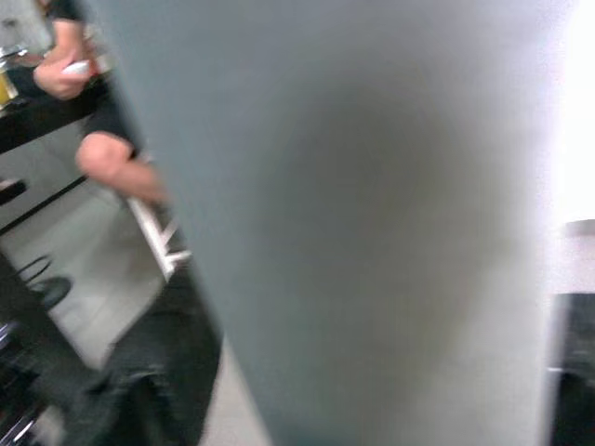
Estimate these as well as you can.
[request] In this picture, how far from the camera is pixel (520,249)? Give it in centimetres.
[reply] About 6 cm.
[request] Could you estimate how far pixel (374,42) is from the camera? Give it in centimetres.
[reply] Roughly 7 cm.
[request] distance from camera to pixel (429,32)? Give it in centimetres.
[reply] 7 cm from the camera.
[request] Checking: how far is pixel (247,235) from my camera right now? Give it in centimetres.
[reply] Estimated at 6 cm.
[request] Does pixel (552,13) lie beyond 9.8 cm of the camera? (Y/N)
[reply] N
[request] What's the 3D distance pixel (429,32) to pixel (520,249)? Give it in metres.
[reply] My estimate is 0.04 m.
